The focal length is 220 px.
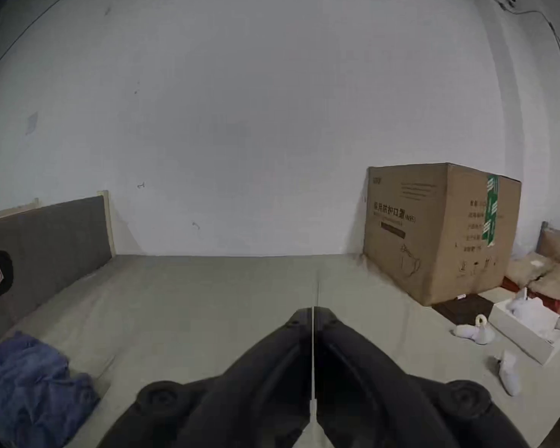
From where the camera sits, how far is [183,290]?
29.52 inches

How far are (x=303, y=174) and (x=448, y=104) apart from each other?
106.1cm

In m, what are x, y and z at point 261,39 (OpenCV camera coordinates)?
(-0.142, -0.985, 0.893)

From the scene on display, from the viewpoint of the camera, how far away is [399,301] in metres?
0.64

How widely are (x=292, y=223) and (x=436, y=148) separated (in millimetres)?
978

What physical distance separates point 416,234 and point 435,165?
0.26 meters

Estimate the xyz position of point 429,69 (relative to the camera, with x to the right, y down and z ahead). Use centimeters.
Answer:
(90.1, -99.0, 89.7)

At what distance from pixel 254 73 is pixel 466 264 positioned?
1.28 m

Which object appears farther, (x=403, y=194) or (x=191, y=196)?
(x=191, y=196)

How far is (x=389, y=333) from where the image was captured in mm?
492

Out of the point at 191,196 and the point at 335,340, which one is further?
the point at 191,196

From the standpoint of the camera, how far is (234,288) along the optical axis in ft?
2.57

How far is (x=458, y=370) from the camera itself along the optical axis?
0.30 m

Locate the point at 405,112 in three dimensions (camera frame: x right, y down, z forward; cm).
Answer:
(69.6, -64.2, 98.4)

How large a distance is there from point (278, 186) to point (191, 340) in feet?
2.60

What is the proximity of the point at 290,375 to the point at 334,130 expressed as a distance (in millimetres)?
1128

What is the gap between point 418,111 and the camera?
97.4cm

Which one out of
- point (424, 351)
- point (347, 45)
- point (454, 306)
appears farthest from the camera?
point (347, 45)

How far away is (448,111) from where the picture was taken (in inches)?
37.49

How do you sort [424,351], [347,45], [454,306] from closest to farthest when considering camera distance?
1. [424,351]
2. [454,306]
3. [347,45]

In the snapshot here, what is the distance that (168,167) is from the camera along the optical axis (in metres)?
1.03

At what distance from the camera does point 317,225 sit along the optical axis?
3.696 feet
